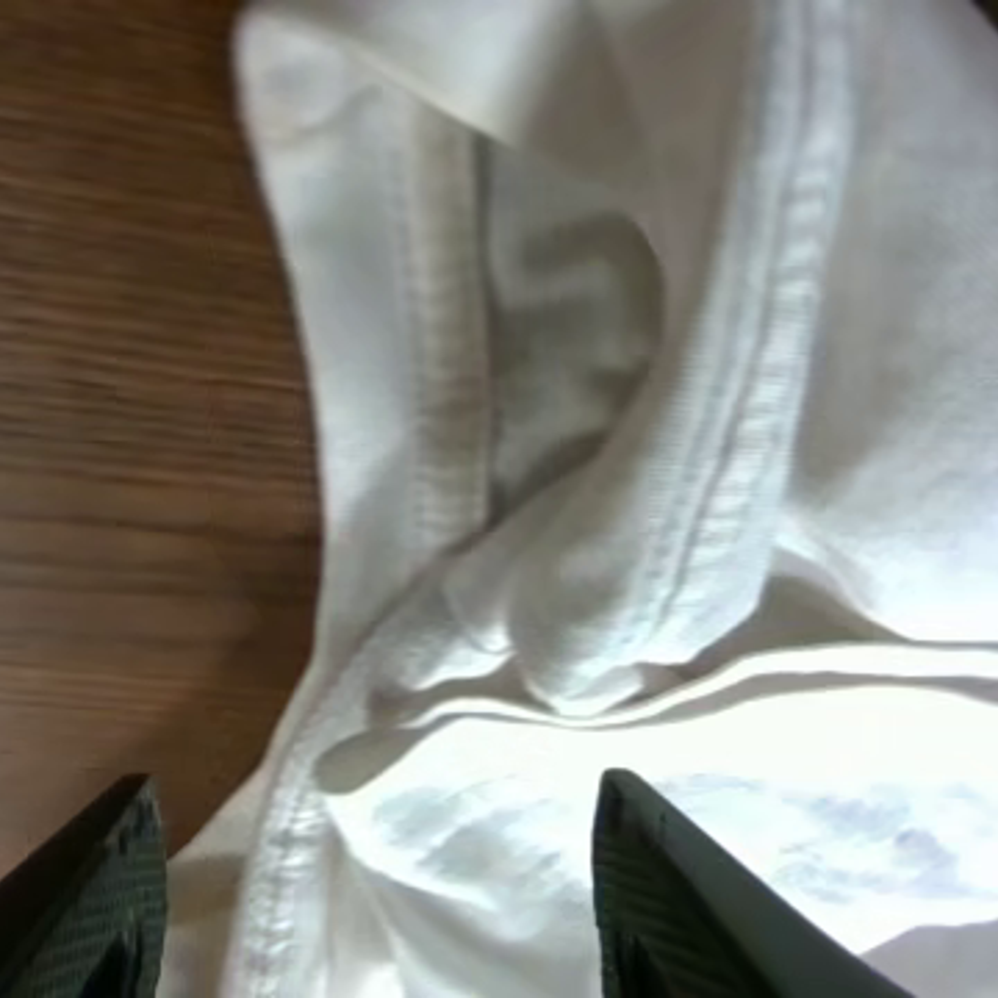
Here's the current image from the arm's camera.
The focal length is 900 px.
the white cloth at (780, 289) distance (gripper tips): 6 cm
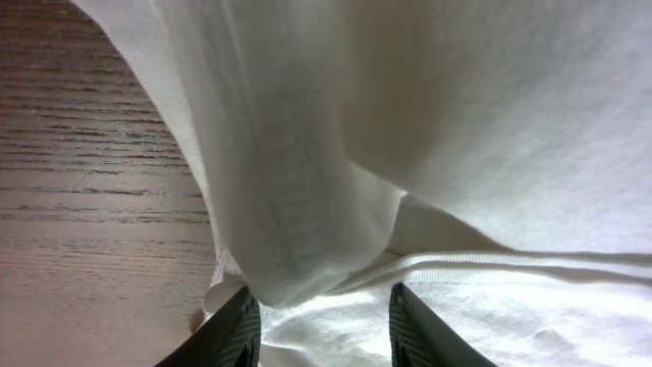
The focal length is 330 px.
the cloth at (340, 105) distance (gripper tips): 6 cm
